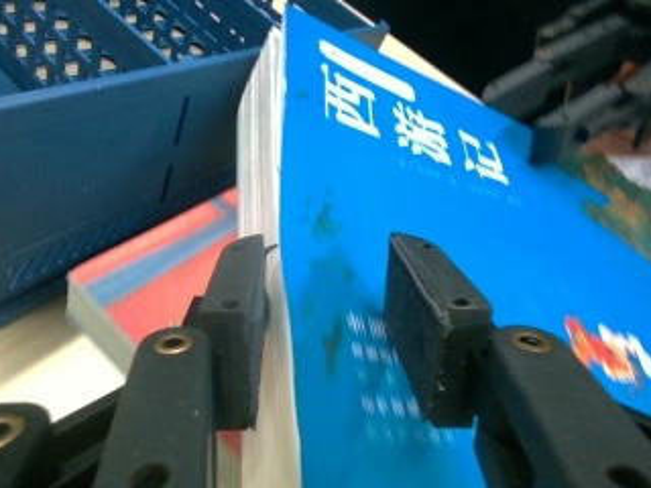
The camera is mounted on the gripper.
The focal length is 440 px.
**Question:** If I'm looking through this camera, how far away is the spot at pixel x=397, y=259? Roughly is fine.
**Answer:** 93 millimeters.

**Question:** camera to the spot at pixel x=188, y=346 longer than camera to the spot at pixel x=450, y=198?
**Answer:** No.

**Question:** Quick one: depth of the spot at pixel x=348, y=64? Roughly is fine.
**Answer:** 179 millimeters.

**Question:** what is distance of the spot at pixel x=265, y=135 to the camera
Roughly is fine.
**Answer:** 144 millimeters.

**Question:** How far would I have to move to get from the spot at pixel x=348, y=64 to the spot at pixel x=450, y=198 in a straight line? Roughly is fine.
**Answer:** 67 millimeters.

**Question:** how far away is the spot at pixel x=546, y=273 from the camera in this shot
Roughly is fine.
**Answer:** 179 millimeters.

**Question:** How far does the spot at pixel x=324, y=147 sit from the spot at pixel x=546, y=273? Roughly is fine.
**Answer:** 101 millimeters.

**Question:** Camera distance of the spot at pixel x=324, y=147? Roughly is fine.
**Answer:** 149 millimeters.

